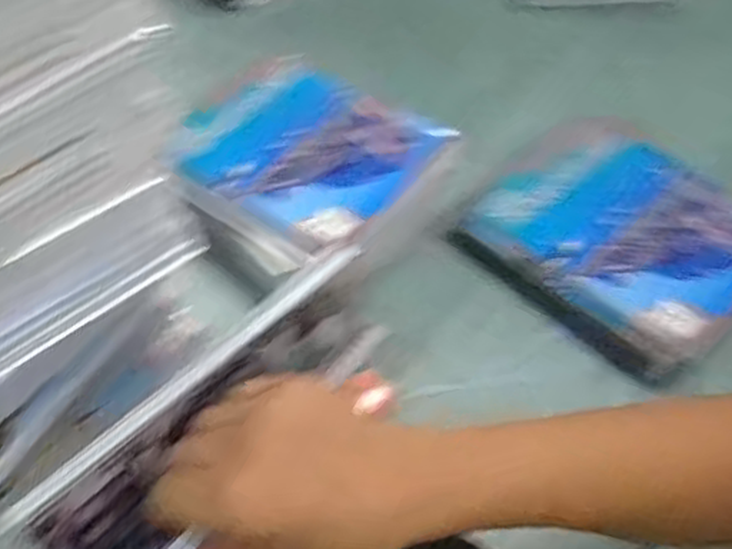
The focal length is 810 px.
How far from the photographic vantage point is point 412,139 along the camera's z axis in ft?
2.045

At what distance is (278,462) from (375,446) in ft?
0.139

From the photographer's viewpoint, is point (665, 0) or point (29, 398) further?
point (665, 0)

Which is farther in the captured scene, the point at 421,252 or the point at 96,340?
the point at 421,252

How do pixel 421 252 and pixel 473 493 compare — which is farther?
pixel 421 252

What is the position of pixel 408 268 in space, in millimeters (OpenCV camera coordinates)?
(33, -5, 642)

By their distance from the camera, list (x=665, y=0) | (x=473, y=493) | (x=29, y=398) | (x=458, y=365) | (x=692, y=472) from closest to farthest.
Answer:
1. (x=473, y=493)
2. (x=692, y=472)
3. (x=29, y=398)
4. (x=458, y=365)
5. (x=665, y=0)

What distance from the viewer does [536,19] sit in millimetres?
880

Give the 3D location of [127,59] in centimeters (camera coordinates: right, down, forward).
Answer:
(-9.9, -9.0, 33.7)

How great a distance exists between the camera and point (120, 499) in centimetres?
37.0

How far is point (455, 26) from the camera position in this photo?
2.917 ft

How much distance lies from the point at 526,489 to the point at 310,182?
32.1cm

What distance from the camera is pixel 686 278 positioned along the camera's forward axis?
1.916 feet

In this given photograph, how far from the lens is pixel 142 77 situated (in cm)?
35.0

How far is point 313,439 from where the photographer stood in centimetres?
32.8

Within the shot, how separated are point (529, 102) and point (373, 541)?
691 millimetres

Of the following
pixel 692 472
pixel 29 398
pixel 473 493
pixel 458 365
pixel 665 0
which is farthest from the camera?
pixel 665 0

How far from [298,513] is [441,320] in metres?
0.299

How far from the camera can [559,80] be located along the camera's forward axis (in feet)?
2.986

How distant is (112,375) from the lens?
474 mm

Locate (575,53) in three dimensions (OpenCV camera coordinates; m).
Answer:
(0.229, -0.242, 0.895)

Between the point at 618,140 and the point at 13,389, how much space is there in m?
0.502

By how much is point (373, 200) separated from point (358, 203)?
0.45 inches
